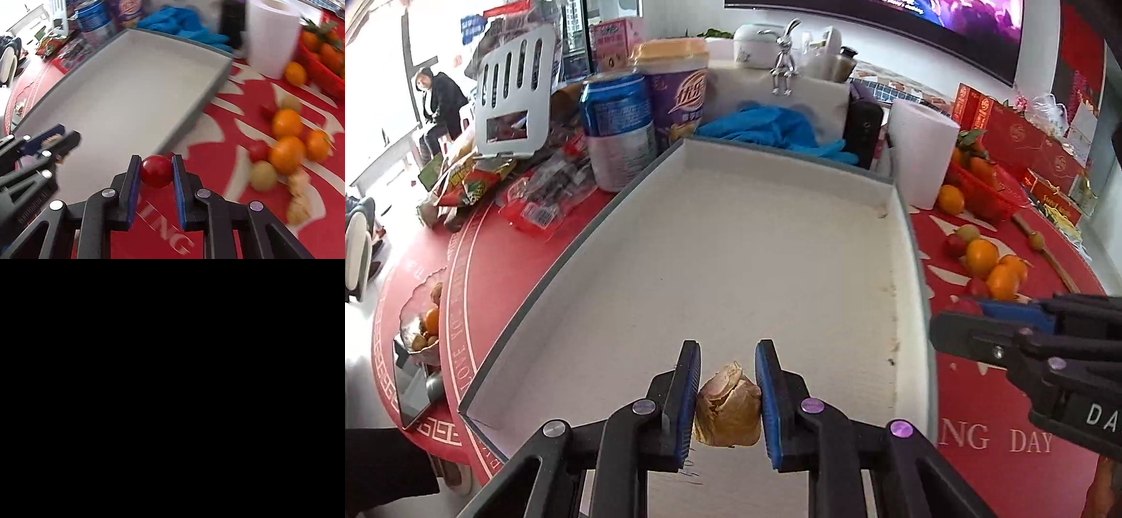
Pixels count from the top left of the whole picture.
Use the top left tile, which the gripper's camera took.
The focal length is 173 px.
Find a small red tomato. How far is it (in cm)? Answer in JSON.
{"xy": [156, 171], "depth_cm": 10.6}
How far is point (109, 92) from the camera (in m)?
0.25
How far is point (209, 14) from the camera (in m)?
0.23
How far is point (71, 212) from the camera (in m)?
0.07
